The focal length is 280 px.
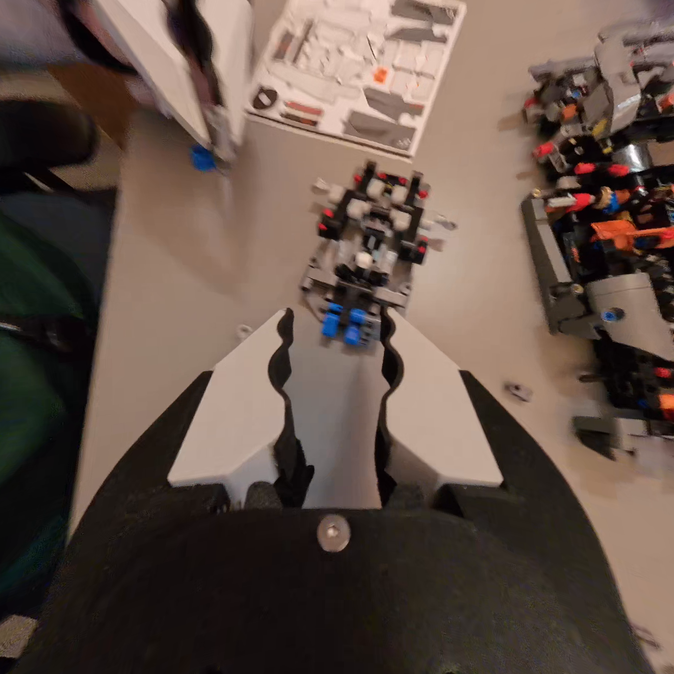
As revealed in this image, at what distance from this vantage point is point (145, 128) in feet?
0.77

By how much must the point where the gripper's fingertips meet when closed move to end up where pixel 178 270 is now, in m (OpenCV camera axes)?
(-0.119, -0.035, 0.060)

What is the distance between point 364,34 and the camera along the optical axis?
0.792 ft

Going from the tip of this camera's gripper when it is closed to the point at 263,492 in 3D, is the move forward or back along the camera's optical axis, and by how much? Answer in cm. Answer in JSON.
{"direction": "back", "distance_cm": 9.4}

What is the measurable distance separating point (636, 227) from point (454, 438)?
0.729 feet

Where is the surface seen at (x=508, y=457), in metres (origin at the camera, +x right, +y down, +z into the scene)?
(0.040, 0.028, 0.067)

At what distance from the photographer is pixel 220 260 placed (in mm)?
212

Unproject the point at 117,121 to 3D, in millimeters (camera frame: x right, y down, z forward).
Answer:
(-412, -404, 530)

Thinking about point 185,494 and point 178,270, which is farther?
point 178,270

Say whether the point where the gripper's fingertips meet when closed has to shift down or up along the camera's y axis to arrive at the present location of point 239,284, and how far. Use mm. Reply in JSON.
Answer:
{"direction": "up", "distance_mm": 24}

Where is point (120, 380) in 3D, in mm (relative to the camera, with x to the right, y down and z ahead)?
(-152, 31, 199)

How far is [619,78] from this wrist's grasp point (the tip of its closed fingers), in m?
0.21

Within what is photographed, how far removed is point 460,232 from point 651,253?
0.11 m

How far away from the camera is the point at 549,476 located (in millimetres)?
63

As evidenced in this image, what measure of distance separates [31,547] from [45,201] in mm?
329

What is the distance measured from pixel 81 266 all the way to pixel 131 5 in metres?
0.26

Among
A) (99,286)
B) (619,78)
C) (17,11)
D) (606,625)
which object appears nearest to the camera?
(606,625)

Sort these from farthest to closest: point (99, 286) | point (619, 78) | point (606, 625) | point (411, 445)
point (99, 286) > point (619, 78) > point (411, 445) > point (606, 625)

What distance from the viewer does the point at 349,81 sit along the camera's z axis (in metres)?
0.23

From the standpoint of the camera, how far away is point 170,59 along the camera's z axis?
113mm

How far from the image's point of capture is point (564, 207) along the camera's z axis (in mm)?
190

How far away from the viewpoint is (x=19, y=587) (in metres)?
0.23

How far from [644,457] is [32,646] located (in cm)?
23.0

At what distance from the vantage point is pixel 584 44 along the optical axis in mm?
230

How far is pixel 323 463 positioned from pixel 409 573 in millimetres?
147

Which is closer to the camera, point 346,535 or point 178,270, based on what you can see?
point 346,535

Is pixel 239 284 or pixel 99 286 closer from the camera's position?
pixel 239 284
